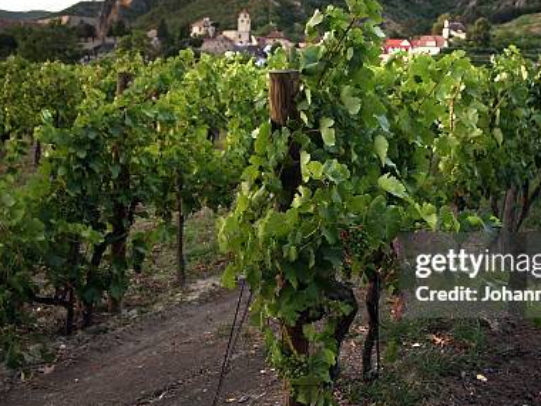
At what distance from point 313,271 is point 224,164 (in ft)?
16.0

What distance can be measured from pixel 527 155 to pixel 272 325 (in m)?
3.25

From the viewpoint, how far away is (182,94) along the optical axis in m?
8.24

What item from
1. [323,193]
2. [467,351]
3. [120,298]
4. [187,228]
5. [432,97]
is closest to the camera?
[323,193]

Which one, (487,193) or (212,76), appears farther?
(212,76)

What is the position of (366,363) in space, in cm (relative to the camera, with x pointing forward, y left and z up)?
(490, -77, -128)

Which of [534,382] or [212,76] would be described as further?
[212,76]

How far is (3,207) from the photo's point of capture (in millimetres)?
5699

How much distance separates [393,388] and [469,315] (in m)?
1.67

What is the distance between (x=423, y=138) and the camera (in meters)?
4.21

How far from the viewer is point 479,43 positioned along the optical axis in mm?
72503

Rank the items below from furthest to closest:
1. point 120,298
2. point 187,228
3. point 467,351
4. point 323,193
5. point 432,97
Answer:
point 187,228 > point 120,298 > point 467,351 > point 432,97 > point 323,193

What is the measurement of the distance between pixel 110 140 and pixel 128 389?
2.50m

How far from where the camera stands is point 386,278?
13.6ft

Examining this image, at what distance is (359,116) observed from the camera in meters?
3.55

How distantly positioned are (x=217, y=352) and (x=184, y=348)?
0.37m

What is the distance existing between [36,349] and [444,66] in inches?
179

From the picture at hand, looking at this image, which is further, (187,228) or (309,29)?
(187,228)

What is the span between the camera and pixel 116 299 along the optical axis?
712 cm

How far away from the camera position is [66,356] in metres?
6.05

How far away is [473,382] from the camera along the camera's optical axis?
195 inches

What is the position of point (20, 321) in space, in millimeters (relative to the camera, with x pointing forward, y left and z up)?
(5856, 2257, -1068)

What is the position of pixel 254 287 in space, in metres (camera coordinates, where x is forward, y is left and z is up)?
(3.32, 0.08, -0.45)
